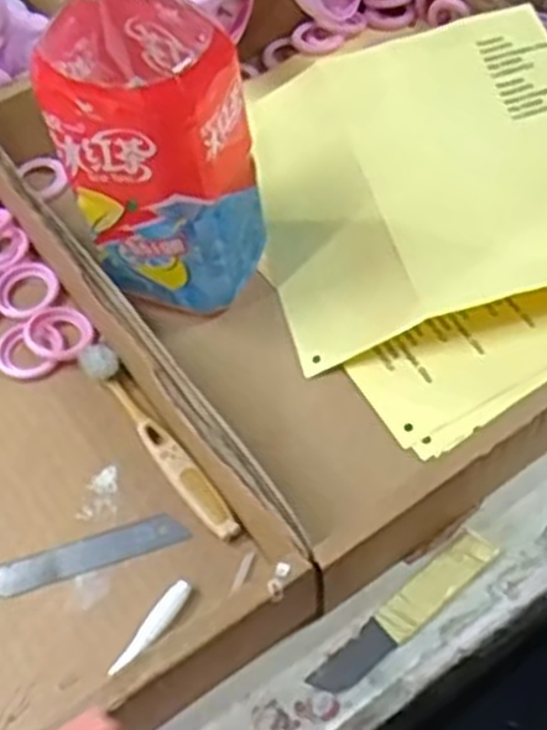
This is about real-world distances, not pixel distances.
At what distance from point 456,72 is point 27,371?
31.7 cm

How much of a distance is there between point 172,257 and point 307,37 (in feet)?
0.852

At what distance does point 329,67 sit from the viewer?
23.36 inches

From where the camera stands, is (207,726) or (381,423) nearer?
(207,726)

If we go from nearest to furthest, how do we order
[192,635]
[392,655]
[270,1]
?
1. [192,635]
2. [392,655]
3. [270,1]

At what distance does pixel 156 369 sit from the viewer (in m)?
0.475

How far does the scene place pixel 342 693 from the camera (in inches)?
17.11

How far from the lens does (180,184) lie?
460 millimetres

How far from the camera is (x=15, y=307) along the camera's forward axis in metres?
0.563

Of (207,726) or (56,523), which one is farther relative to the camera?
(56,523)

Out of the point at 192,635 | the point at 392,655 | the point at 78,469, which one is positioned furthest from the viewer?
the point at 78,469

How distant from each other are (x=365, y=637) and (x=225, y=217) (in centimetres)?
22.1

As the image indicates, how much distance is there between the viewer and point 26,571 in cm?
47.2

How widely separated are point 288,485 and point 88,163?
19.0 centimetres

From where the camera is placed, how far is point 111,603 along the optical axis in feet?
1.512

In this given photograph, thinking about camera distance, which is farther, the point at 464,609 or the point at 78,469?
the point at 78,469

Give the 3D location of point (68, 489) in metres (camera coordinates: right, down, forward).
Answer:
(-0.103, 0.063, 0.496)

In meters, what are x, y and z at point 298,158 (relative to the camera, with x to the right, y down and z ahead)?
(0.016, -0.125, 0.578)

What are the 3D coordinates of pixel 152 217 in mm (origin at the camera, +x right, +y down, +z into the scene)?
(-60, -74, 483)

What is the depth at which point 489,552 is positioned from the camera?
0.463m

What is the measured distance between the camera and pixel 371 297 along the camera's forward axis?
525 millimetres

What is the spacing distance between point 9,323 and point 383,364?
21.5 cm

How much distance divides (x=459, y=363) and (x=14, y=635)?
0.262m
